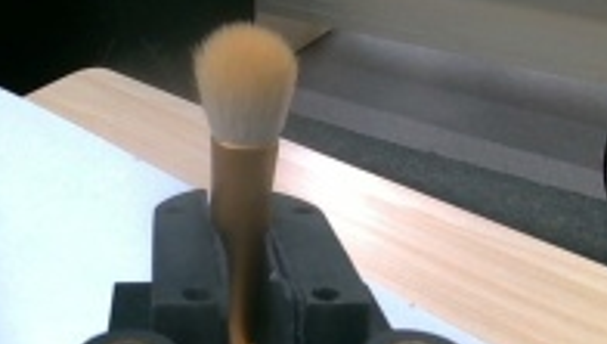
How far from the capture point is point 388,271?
366mm

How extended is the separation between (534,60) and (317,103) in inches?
22.18

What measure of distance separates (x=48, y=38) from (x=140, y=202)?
78.6 centimetres

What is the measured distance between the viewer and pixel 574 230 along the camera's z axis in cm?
137.9

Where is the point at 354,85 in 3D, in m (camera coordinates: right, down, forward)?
(0.127, -0.231, 1.871)

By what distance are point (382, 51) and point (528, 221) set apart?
0.799 metres

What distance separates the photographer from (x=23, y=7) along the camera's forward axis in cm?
101.6

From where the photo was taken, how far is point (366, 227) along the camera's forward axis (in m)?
0.397

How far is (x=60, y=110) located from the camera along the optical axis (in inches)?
20.67

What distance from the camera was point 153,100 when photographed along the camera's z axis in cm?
53.6

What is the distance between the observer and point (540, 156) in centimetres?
157.9

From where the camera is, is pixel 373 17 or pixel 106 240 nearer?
pixel 106 240

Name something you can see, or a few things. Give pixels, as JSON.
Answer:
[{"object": "makeup brush", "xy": [240, 168]}]

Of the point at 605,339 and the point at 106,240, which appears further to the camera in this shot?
the point at 106,240

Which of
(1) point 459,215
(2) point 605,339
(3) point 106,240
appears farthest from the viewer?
(1) point 459,215

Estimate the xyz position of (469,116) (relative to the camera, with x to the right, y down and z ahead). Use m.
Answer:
(0.384, -0.131, 1.723)

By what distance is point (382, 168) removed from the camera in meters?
1.554

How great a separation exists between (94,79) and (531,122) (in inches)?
52.03
